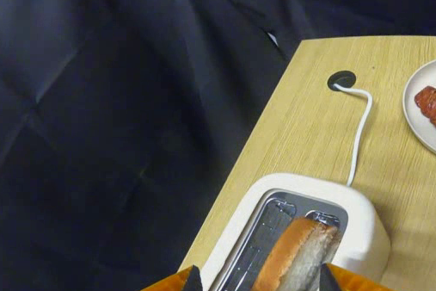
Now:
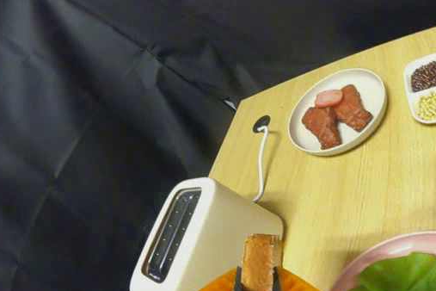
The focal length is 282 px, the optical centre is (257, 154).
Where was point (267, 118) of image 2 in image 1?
[350, 76]
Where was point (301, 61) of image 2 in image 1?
[388, 16]
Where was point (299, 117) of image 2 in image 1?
[412, 95]
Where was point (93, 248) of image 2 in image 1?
[74, 198]
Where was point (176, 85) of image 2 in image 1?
[215, 4]
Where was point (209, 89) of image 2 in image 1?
[254, 16]
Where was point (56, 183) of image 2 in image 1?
[36, 110]
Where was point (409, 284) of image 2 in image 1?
out of view
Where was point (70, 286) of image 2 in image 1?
[42, 244]
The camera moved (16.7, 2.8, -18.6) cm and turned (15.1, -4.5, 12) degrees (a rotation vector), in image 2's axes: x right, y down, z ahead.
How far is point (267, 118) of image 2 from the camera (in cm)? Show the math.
Match in image 1: (350, 76)
Lens distortion: too large to triangulate
Depth by eye ≈ 69.5 cm
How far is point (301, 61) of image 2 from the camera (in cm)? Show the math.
Match in image 1: (388, 16)
Lens distortion: too large to triangulate
Depth by eye ≈ 83.4 cm
